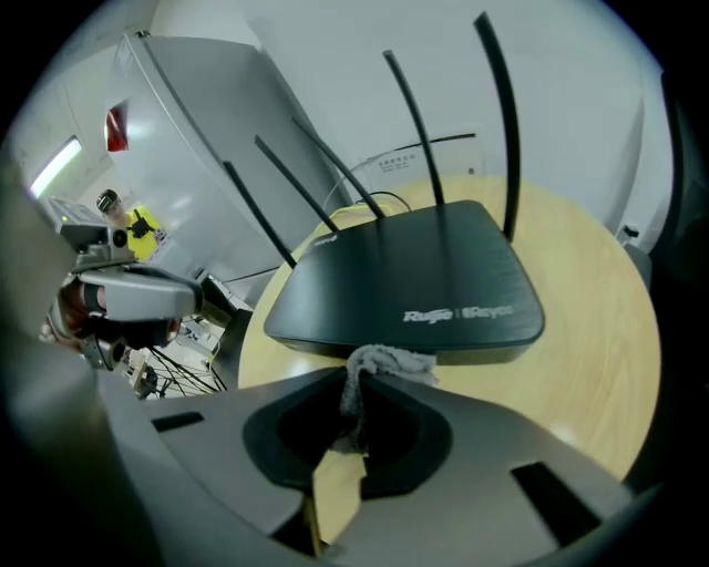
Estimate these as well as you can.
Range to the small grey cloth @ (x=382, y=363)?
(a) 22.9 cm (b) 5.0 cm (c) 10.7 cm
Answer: (c)
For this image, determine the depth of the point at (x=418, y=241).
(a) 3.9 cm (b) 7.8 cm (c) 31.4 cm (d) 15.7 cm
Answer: (d)
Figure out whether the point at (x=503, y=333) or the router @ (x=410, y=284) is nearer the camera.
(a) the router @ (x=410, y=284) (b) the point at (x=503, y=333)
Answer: (b)
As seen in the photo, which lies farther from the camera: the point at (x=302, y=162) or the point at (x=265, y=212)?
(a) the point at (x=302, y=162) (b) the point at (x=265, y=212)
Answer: (a)
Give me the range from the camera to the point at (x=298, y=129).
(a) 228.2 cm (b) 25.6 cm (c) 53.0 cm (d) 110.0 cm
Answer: (c)
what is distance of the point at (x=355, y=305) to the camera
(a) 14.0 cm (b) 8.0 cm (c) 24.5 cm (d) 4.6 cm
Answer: (a)
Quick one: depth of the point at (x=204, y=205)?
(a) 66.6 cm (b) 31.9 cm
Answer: (b)
